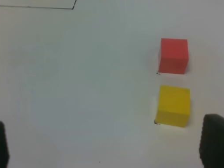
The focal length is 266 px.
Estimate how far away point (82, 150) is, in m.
0.365
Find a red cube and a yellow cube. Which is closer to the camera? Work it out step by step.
Red cube: pixel (173, 55), depth ≈ 40.5 cm
Yellow cube: pixel (173, 105), depth ≈ 35.4 cm
Comparison: 35.4 < 40.5
Answer: yellow cube
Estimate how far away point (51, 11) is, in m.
0.556
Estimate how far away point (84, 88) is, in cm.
42.8
